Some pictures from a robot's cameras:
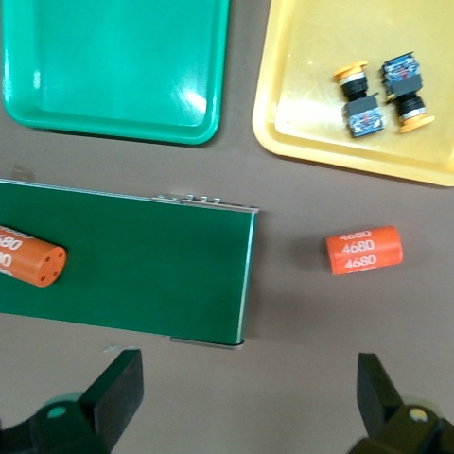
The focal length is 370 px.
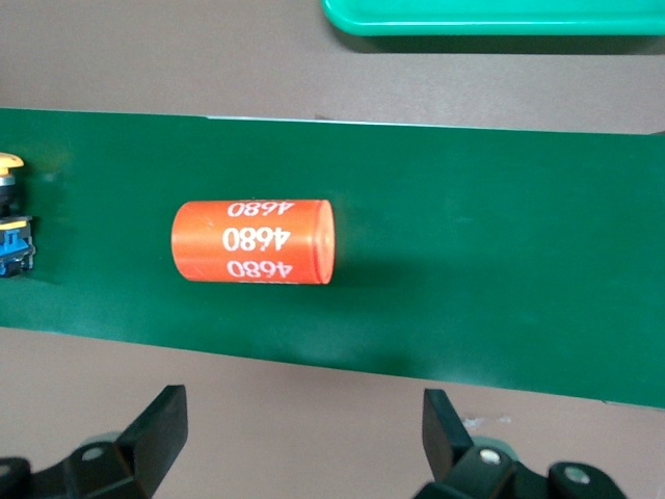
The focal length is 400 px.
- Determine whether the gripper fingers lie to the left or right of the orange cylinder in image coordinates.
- Right.
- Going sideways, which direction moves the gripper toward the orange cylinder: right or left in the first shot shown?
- Left.
